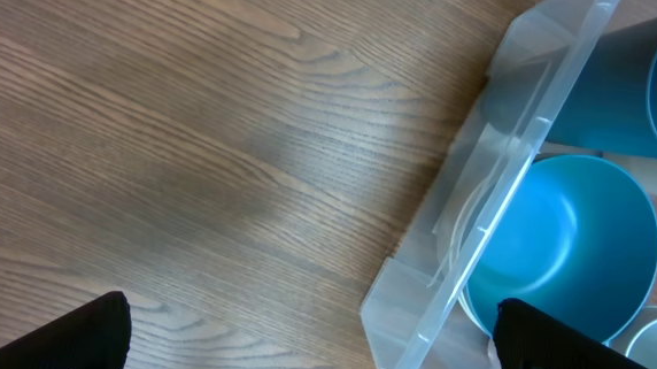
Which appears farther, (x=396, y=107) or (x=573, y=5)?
(x=396, y=107)

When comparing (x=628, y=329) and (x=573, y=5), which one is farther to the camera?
(x=628, y=329)

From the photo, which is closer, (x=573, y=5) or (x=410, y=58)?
(x=573, y=5)

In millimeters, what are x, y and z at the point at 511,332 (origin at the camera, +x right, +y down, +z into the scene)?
(44, 35, 90)

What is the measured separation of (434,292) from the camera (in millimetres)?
258

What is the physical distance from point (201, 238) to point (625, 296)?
0.374 metres

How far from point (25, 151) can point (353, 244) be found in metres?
0.304

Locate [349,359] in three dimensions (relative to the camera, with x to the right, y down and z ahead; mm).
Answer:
(22, 181, 389)

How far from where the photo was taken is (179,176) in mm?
334

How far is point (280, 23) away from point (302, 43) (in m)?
0.026

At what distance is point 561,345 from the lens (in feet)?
0.241

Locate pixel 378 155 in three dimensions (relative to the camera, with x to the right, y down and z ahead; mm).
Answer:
(48, -28, 364)

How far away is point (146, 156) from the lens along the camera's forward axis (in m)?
0.326

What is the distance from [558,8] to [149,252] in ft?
1.321

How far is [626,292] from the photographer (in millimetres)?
324

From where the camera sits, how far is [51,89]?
305 millimetres

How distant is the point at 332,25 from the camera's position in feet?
1.112

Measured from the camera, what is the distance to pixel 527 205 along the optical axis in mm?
365

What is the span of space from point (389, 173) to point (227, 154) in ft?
0.511

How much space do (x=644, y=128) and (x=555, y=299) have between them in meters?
0.211

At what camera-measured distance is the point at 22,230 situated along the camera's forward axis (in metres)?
0.316
